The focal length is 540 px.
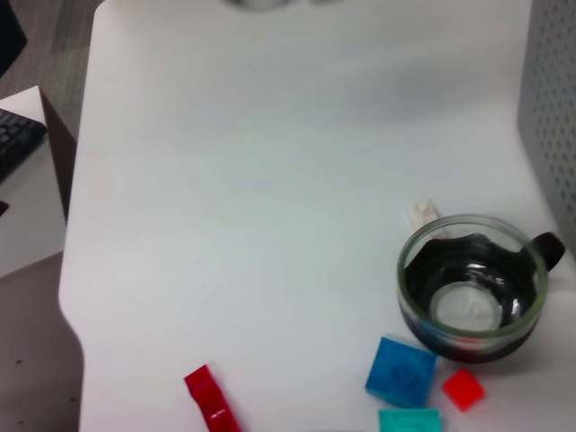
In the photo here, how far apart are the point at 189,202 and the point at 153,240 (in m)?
0.04

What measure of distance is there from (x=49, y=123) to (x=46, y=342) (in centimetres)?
33.8

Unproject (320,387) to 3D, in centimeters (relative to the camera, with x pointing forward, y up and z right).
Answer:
(31.4, -9.6, 1.6)

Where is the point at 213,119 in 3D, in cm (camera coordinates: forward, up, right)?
(46.8, 8.6, -6.8)

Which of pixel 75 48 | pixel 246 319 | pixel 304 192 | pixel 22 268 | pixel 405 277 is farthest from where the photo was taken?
pixel 75 48

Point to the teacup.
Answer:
[472, 288]

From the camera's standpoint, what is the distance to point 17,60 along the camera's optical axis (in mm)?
2042

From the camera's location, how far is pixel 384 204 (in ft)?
1.25

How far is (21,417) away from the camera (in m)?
0.89

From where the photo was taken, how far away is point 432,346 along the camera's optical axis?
1.000 ft

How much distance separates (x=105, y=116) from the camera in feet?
1.63

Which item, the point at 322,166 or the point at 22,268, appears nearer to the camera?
the point at 322,166

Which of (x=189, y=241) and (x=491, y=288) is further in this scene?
(x=189, y=241)

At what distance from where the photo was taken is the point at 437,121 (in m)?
0.42

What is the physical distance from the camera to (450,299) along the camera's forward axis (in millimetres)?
329

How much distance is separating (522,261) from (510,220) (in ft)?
0.20

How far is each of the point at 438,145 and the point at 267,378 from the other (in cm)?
20.8

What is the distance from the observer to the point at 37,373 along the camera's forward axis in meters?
0.83
